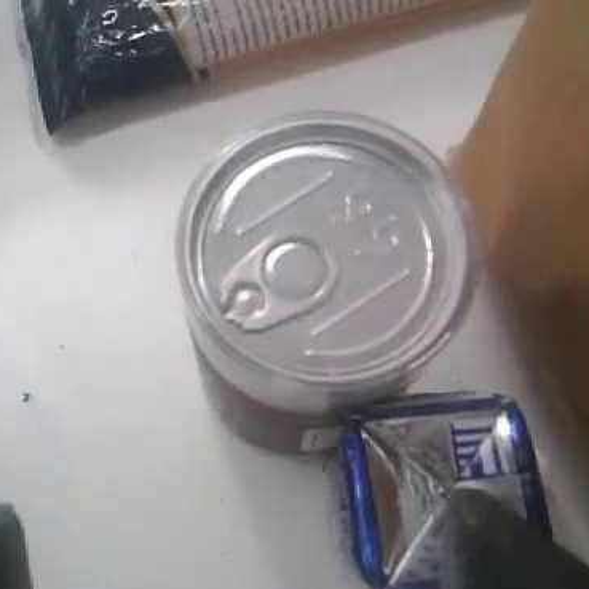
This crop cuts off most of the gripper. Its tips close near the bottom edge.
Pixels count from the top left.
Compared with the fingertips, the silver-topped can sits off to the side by 1.0 inches to the right.
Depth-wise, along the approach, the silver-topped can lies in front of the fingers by 3.7 inches.
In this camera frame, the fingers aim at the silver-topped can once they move up.
